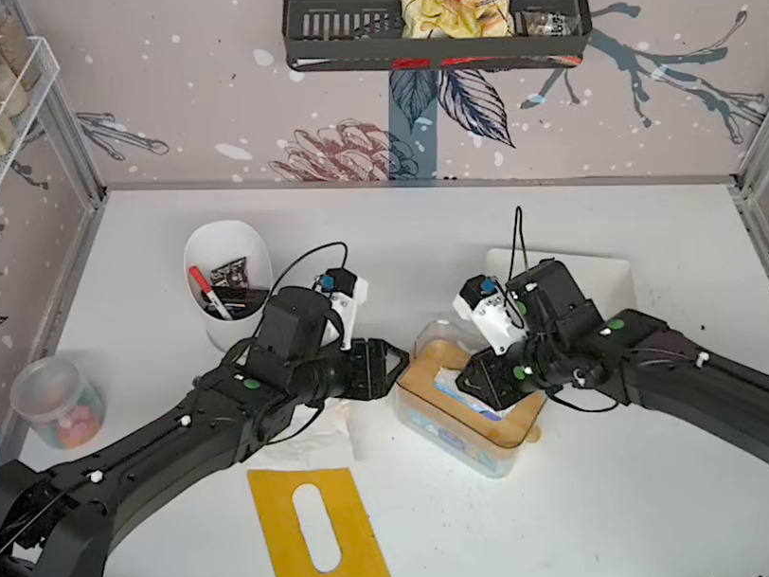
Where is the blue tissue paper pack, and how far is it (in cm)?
(433, 426), 89.7 cm
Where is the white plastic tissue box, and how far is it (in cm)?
(608, 281), 103.1 cm
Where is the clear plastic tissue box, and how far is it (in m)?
(433, 429), 0.901 m
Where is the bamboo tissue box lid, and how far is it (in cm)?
(431, 355), 94.2 cm
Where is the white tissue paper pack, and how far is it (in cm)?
(322, 441), 85.4 cm
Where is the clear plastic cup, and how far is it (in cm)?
(63, 405), 86.9 cm
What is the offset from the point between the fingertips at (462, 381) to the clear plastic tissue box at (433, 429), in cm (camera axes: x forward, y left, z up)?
3.3, 3.5, -7.0
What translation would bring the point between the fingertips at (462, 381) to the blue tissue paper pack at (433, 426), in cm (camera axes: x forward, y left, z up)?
2.9, 3.5, -6.5
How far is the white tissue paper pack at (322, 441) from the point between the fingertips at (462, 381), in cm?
19.0
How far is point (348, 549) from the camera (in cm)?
83.8
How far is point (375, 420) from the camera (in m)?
0.95
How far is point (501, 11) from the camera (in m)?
0.89
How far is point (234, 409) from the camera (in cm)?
61.1
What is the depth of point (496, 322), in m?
0.80
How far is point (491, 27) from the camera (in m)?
0.89
